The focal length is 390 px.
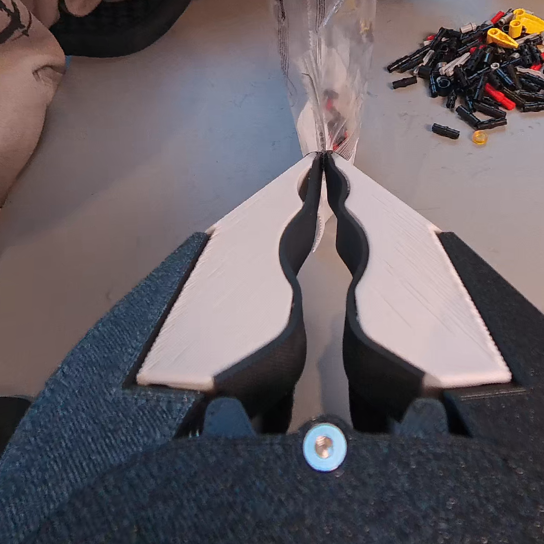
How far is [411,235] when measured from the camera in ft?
0.298

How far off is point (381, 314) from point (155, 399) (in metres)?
0.041

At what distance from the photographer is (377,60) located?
245 mm

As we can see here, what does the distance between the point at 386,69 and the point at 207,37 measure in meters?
0.174

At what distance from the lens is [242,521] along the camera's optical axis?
53mm

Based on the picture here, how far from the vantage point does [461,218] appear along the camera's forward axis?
187 millimetres

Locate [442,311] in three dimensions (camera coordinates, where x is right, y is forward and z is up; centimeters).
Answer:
(3.4, 7.4, -0.7)

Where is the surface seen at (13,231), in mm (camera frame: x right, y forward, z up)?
(-177, 306, 34)

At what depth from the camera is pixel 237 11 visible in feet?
1.065

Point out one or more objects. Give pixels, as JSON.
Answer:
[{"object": "crumpled clear plastic bag", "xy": [330, 53]}]

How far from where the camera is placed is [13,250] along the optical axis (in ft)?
0.977

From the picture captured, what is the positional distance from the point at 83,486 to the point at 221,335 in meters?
0.027

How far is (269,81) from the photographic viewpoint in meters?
0.276

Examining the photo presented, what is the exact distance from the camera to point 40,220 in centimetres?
30.1
